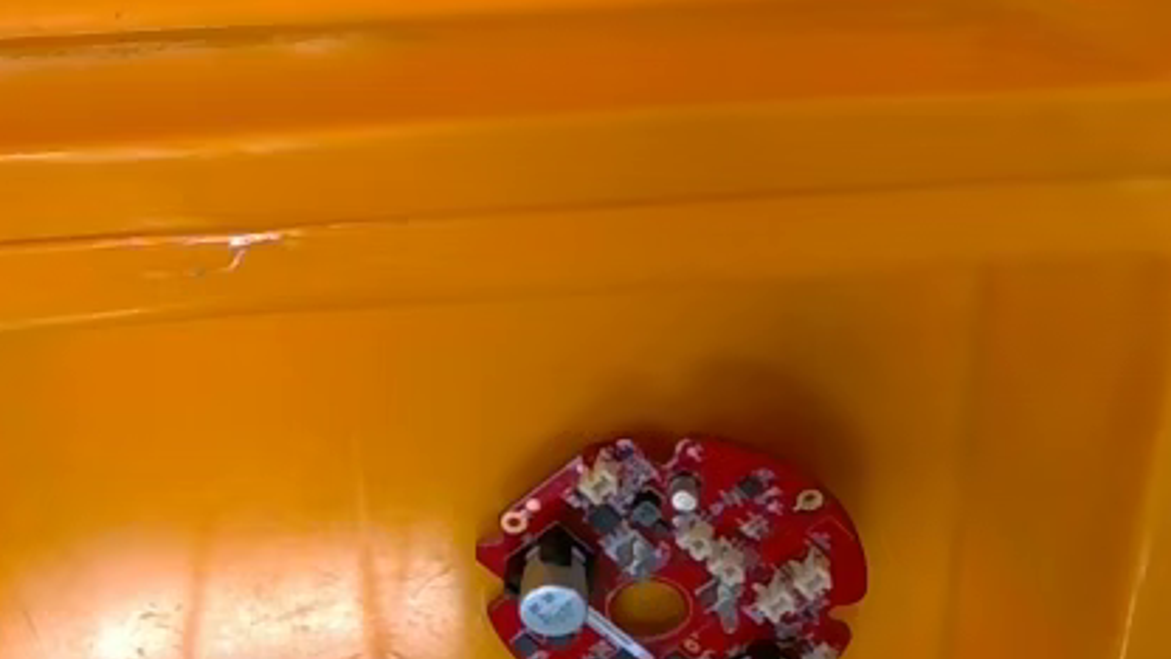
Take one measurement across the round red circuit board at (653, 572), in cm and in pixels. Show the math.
Real size: about 8.8 cm
Edge pixels: (482, 540), (836, 607)
Apparent size = sqrt((836 - 482)^2 + (607 - 540)^2) = 360 px
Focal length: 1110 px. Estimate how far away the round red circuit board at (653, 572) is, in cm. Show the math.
Distance from the camera = focal length * real size / apparent size = 1110 * 8.8 / 360 = 27.1 cm
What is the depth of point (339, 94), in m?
0.186
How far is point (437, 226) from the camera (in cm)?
17.3
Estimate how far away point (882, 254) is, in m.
0.181
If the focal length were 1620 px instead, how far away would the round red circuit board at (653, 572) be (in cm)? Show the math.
Distance from the camera = focal length * real size / apparent size = 1620 * 8.8 / 360 = 39.6 cm
